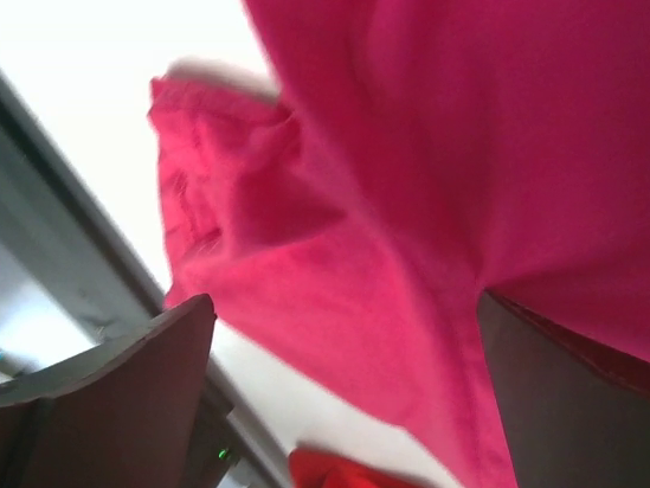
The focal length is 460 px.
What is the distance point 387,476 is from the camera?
0.292m

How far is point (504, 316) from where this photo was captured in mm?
123

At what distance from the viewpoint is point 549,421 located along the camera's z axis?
0.098m

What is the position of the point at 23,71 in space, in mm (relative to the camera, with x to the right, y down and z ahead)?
(-130, -74, 201)

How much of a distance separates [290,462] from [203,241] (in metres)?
0.209

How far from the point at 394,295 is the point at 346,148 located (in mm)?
58

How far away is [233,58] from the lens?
0.479 feet

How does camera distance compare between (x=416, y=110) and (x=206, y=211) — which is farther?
(x=206, y=211)

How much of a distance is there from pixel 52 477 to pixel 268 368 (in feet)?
0.691

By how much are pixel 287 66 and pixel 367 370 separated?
0.433ft

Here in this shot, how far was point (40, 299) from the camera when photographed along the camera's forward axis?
400mm

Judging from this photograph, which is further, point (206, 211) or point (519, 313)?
point (206, 211)

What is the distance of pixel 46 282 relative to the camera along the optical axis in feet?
1.190

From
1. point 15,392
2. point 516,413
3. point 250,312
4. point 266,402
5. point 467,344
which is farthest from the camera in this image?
point 266,402

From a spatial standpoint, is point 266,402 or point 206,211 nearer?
point 206,211

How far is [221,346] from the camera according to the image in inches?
11.45

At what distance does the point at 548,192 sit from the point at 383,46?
5.5 cm

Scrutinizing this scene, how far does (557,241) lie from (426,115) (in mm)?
47

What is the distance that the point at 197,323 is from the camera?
133mm

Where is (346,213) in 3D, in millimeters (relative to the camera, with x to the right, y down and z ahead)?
(7, -10, 151)

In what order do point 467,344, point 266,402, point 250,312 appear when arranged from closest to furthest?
point 467,344 < point 250,312 < point 266,402

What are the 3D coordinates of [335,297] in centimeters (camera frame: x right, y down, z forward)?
(0.4, 2.1, 18.1)

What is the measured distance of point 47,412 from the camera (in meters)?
0.069
